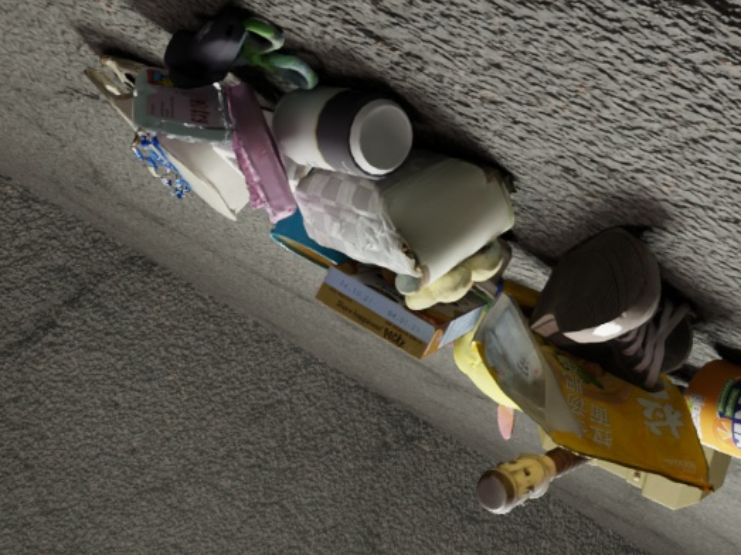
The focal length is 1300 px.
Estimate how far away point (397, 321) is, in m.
1.115
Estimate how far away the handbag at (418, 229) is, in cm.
104.5
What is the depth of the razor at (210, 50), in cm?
98.8
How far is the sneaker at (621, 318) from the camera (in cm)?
102.3
